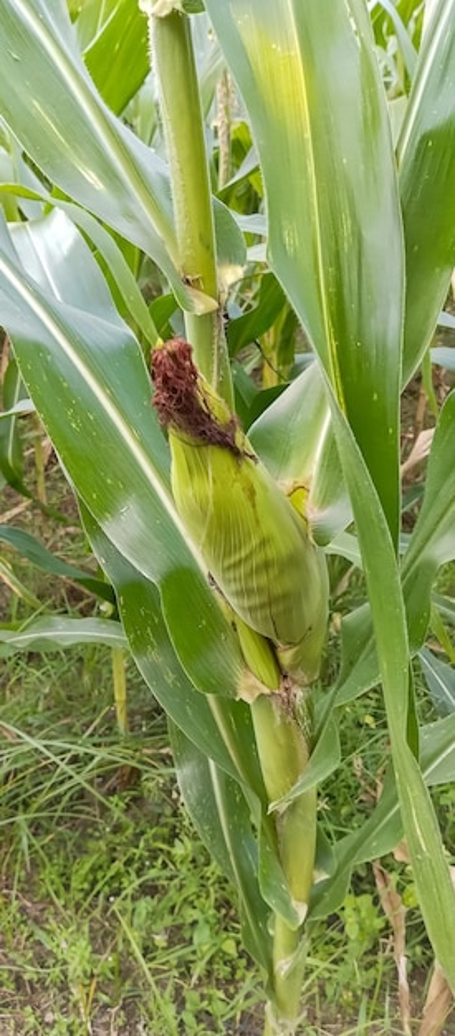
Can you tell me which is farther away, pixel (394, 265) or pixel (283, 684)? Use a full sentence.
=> In this photo, of pixel (394, 265) and pixel (283, 684), the more distant one is pixel (283, 684).
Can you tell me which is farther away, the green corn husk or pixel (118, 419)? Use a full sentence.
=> In this photo, of the green corn husk and pixel (118, 419), the more distant one is pixel (118, 419).
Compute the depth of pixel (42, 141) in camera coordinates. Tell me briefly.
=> Pixel (42, 141) is at a depth of 0.786 metres.
